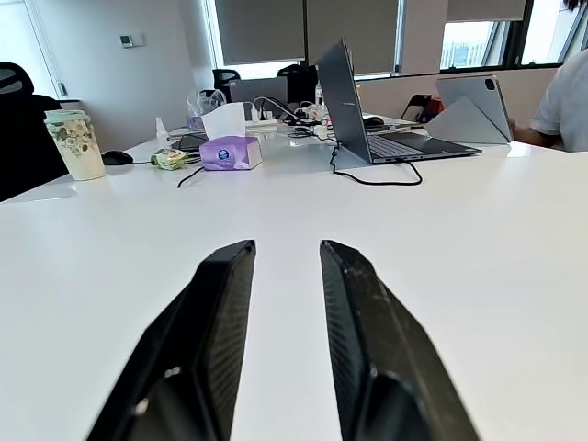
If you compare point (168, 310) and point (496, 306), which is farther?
point (496, 306)

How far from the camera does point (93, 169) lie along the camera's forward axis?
656 mm

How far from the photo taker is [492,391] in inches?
6.32

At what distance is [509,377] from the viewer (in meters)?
0.167

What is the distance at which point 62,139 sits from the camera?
1.940 feet

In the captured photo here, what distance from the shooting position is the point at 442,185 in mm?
474

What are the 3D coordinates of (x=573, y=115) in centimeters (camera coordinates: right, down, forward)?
(82.9, -36.0, 81.6)

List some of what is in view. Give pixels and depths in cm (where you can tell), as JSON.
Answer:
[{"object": "open grey laptop", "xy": [355, 102]}, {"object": "purple tissue box", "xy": [225, 152], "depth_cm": 62.9}, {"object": "floral paper cup", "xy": [78, 142], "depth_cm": 59.6}]

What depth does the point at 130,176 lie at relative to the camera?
27.37 inches

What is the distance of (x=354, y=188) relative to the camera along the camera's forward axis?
0.493 metres

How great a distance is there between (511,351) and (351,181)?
393mm

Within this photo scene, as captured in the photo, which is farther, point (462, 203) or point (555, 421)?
point (462, 203)

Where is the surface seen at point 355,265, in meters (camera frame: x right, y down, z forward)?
(0.016, 0.008, 0.074)

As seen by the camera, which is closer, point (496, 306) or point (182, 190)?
point (496, 306)

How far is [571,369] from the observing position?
6.58 inches

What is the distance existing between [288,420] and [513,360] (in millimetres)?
147

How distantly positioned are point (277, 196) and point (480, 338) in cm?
36.6

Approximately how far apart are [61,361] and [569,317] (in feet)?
1.240
